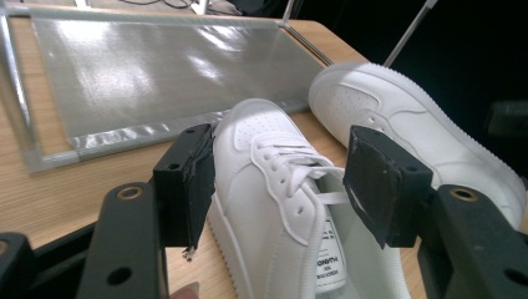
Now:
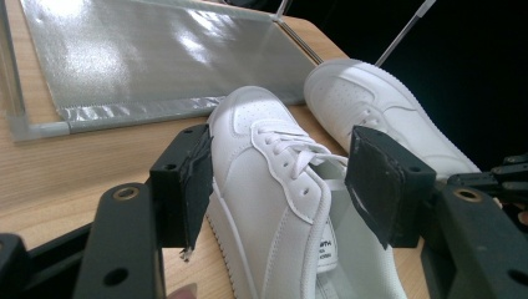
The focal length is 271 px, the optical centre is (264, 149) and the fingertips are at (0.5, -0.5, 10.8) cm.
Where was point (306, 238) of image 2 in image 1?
[302, 261]
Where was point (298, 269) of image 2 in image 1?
[295, 293]
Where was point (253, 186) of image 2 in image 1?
[252, 204]
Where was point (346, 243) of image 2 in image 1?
[354, 256]
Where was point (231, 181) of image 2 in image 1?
[231, 199]
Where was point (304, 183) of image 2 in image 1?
[299, 202]
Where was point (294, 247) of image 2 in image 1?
[290, 270]
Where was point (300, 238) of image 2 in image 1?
[296, 261]
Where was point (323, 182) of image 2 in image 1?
[317, 199]
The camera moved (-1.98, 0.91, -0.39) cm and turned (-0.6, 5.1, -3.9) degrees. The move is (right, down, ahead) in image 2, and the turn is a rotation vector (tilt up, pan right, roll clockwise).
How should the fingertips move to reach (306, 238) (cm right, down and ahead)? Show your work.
Match in image 1: (302, 261)
Lens distortion: small
Corrected for the turn = (302, 261) rotated by (0.6, -5.1, 3.9) degrees = (270, 258)
Disparity in x = 270 - 306 = -36 px
Pixels from centre = 270 - 264 = 6 px
Depth = (focal length * move right - pixels from centre * move ahead) / disparity = (271 * (-1.98) - 6 * (-0.39)) / (-36) = (-536.58 - (-2.34)) / (-36) = -534.24 / (-36) = 14.8 cm
Right of the camera = (x - centre x) * depth / focal length = (306 - 264) * 14.8 / 271 = 2.3 cm
Down from the camera = (y - centre y) * depth / focal length = (238 - 149) * 14.8 / 271 = 4.9 cm
Offset = (right, down, depth) - fingertips = (2.3, 4.9, 14.8) - (0.5, -0.5, 10.8) = (1.8, 5.4, 4.0) cm
If I closed now, would that point be between the fingertips? no
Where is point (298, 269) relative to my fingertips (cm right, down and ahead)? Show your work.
Match in image 1: (295, 293)
Lens distortion: small
Corrected for the turn = (295, 293) rotated by (0.6, -5.1, 3.9) degrees = (261, 290)
Disparity in x = 261 - 298 = -37 px
Pixels from centre = 261 - 264 = -3 px
Depth = (focal length * move right - pixels from centre * move ahead) / disparity = (271 * (-1.98) - (-3) * (-0.39)) / (-37) = (-536.58 - 1.17) / (-37) = -537.75 / (-37) = 14.5 cm
Right of the camera = (x - centre x) * depth / focal length = (298 - 264) * 14.5 / 271 = 1.8 cm
Down from the camera = (y - centre y) * depth / focal length = (269 - 149) * 14.5 / 271 = 6.4 cm
Offset = (right, down, depth) - fingertips = (1.8, 6.4, 14.5) - (0.5, -0.5, 10.8) = (1.3, 6.9, 3.7) cm
If I closed now, would that point be between the fingertips? no
